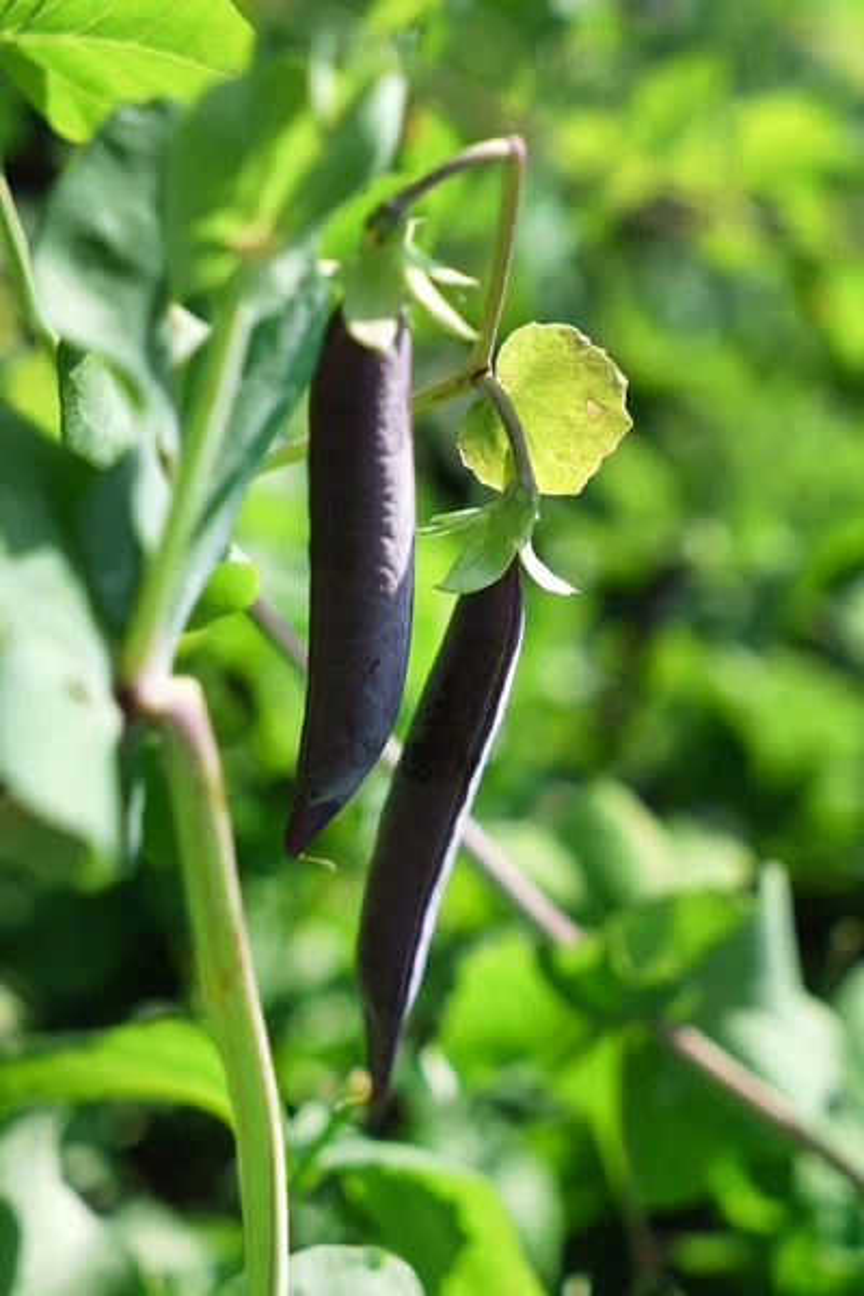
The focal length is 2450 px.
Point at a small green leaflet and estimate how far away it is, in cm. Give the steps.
Location: (268, 167)
Edge pixels: (169, 240), (396, 74)
Size in pixels = sqrt((396 - 169)**2 + (240 - 74)**2) = 281 px
Physical size ~ 3.7 cm
Depth = focal length * physical size / size in pixels = 2450 * 3.7 / 281 = 32.3 cm
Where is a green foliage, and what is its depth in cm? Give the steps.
Location: (549, 409)
Edge pixels: (500, 489), (590, 342)
Size in pixels = sqrt((590 - 500)**2 + (489 - 342)**2) = 172 px
Physical size ~ 2.6 cm
Depth = focal length * physical size / size in pixels = 2450 * 2.6 / 172 = 37.0 cm
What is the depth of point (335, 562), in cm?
35.1
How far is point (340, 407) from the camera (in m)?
0.346
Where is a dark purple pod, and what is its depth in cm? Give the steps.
Location: (355, 573)
Edge pixels: (299, 854), (338, 309)
Size in pixels = sqrt((338 - 299)**2 + (854 - 309)**2) = 546 px
Physical size ~ 7.8 cm
Depth = focal length * physical size / size in pixels = 2450 * 7.8 / 546 = 35.0 cm
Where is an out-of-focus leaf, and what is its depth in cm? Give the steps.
Location: (258, 405)
Edge pixels: (176, 633), (309, 262)
Size in pixels = sqrt((309 - 176)**2 + (633 - 262)**2) = 394 px
Physical size ~ 5.5 cm
Depth = focal length * physical size / size in pixels = 2450 * 5.5 / 394 = 34.2 cm
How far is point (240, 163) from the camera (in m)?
0.321
